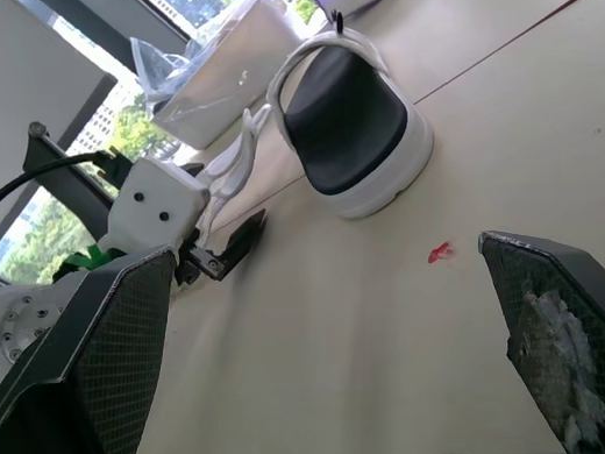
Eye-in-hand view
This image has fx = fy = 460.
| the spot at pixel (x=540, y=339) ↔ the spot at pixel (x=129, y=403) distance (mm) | 70 |
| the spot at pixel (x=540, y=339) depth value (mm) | 78 |
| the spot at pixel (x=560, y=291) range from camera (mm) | 72 |
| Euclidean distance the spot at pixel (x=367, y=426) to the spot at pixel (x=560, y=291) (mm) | 111 |
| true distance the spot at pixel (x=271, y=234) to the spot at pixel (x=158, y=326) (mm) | 237 |
